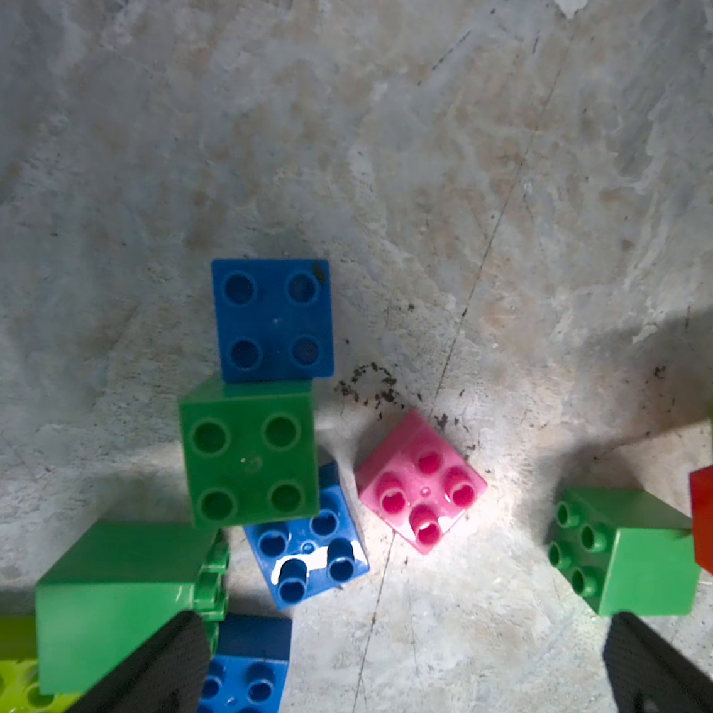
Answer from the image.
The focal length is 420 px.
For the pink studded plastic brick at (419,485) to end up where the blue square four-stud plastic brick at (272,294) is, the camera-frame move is 4 cm left, 6 cm up and 2 cm back.
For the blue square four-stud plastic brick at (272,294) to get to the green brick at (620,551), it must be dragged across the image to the right.
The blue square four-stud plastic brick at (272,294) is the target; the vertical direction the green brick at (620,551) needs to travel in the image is up.
